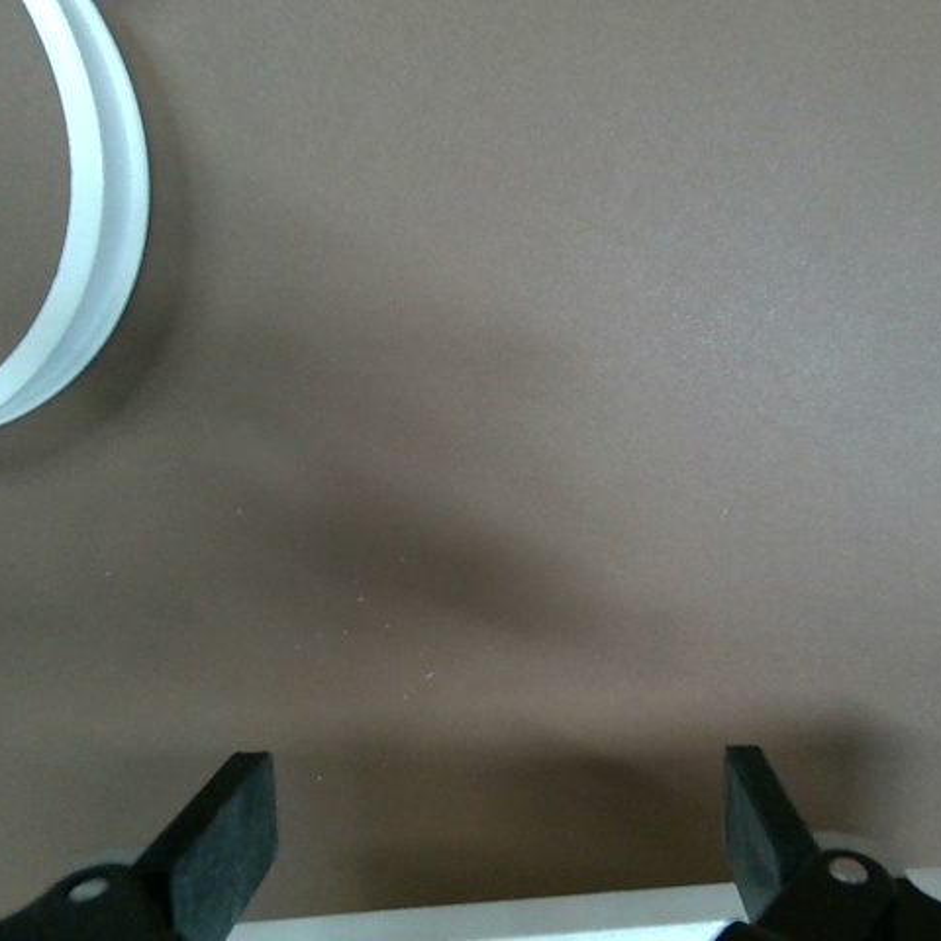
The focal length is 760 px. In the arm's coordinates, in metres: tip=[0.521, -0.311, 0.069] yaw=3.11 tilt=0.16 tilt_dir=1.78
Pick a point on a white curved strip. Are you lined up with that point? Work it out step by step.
White curved strip: at (99, 265)
Going straight down, the gripper lands at: (508, 619)
Offset right in the picture ≈ -0.101 m
Offset up in the picture ≈ 0.108 m
Picture right, in the arm's axes = (cos(yaw), sin(yaw)) = (cos(3.11), sin(3.11)) = (-1.000, 0.032)
Picture up, in the arm's axes = (-sin(yaw), cos(yaw)) = (-0.032, -1.000)
Move = offset right × picture right + offset up × picture up = -0.101 × (-1.000, 0.032) + 0.108 × (-0.032, -1.000) = (0.098, -0.111) m
New position = tip + move = (0.521, -0.311) + (0.098, -0.111) = (0.619, -0.422) m
Length of the move = √(0.098² + (-0.111)²) = 0.148 m
Lined up (within 0.02 m)? 0.148 ≥ 0.02, so no
